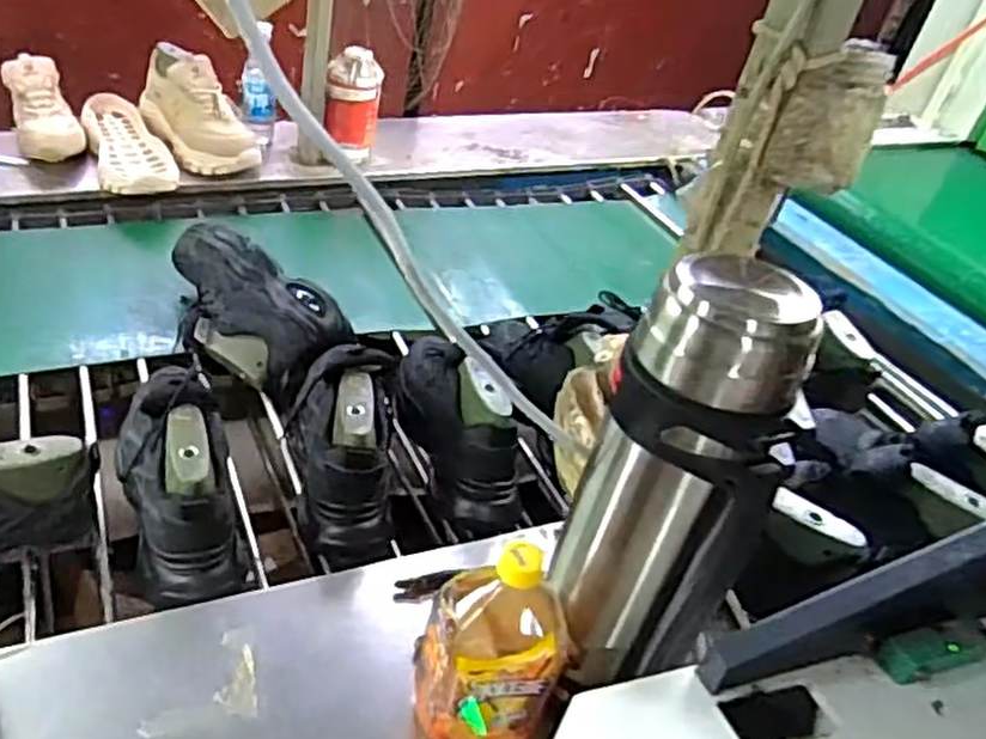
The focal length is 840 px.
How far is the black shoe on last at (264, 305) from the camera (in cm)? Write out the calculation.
Endpoints: (188, 226), (356, 342)
Actual size ≈ 26.8 cm
Size in the image = √((356 − 188)² + (342 − 226)²) = 204 px
Distance = focal length × actual size / size in the image = 840 × 26.8 / 204 = 110.4 cm
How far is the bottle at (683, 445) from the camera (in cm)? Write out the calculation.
Endpoints: (750, 256), (610, 682)
Actual size ≈ 32.0 cm
Size in the image = √((750 − 610)² + (682 − 256)²) = 448 px
Distance = focal length × actual size / size in the image = 840 × 32.0 / 448 = 60.0 cm
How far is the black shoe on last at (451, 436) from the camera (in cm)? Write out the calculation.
Endpoints: (421, 337), (509, 530)
Actual size ≈ 24.9 cm
Size in the image = √((509 − 421)² + (530 − 337)²) = 212 px
Distance = focal length × actual size / size in the image = 840 × 24.9 / 212 = 98.7 cm
